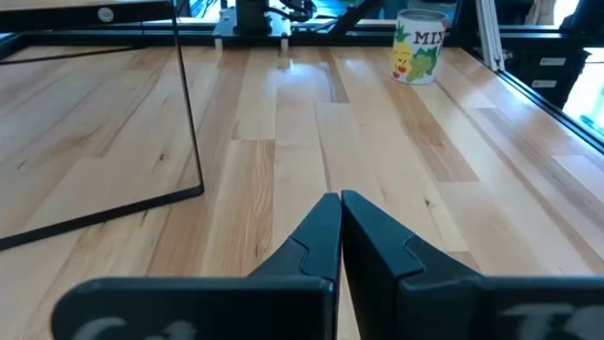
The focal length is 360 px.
- Give a pixel on a lone can, and its distance along the optical axis in cm.
- [417, 47], 44.8 cm
